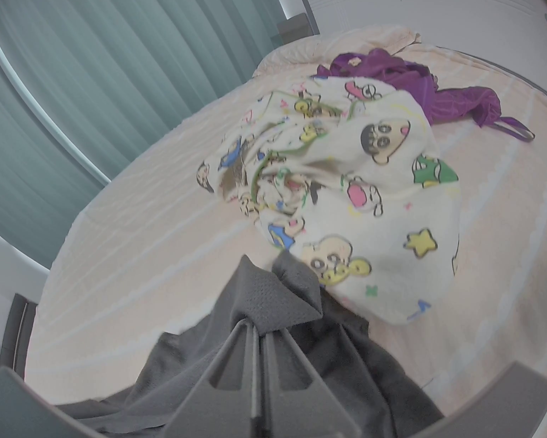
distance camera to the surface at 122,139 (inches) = 39.0
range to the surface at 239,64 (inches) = 41.9
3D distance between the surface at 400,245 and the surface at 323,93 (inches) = 6.6
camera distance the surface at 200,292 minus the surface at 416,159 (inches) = 1.9
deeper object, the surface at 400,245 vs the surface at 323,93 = surface at 323,93
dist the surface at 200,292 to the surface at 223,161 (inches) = 6.3
